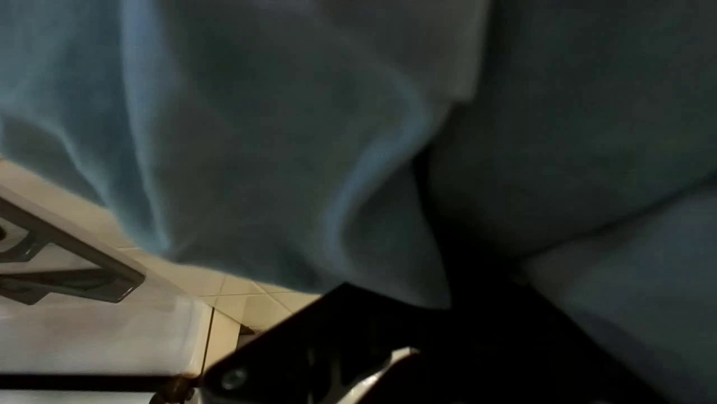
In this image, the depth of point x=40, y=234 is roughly 12.9 inches.
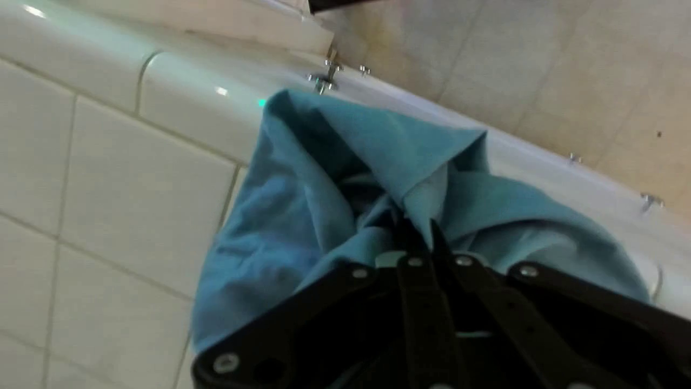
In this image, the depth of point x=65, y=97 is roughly 10.0 inches.
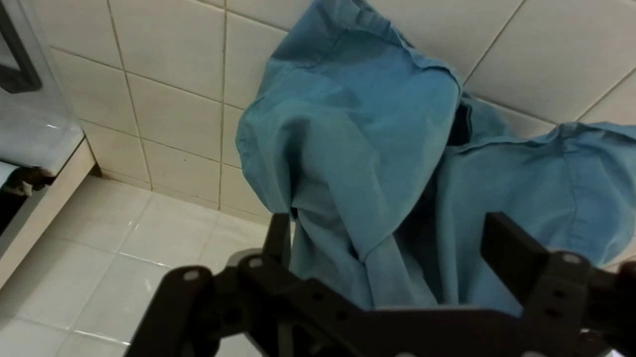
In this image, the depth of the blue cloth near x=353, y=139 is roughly 9.1 inches.
